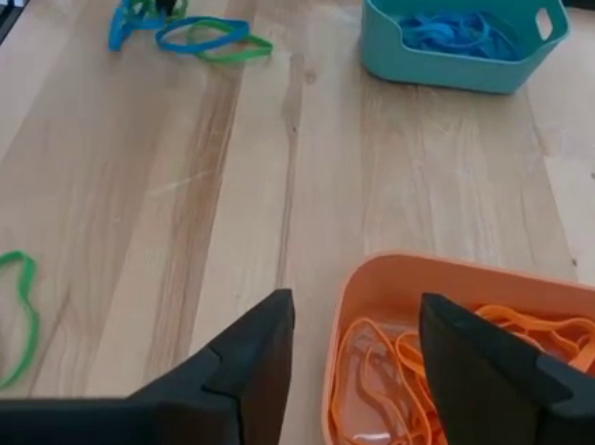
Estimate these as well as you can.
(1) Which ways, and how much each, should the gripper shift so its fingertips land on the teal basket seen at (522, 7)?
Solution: 16.1 cm right, 10.6 cm up and 32.0 cm forward
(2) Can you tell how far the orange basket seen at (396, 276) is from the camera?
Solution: approximately 21.7 cm
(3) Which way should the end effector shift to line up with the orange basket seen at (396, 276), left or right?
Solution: right
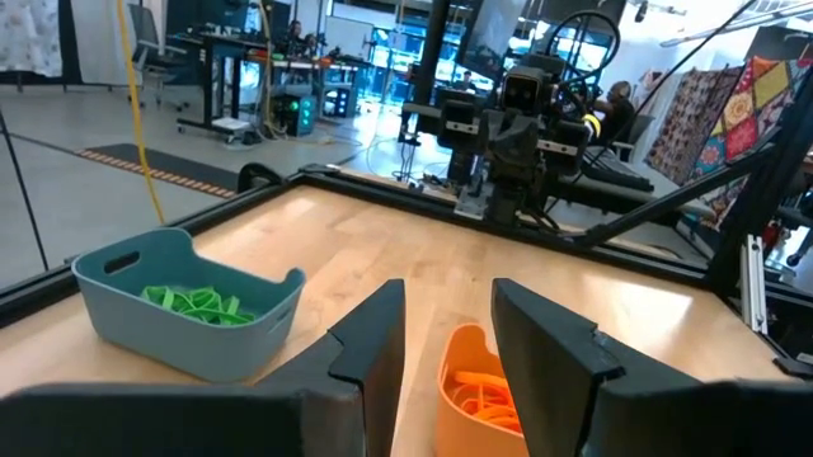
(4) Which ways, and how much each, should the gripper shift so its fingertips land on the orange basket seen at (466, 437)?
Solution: 2.3 cm right, 14.1 cm down and 9.0 cm forward
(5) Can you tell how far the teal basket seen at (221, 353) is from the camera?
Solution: approximately 27.2 cm
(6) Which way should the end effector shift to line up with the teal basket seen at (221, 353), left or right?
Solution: left
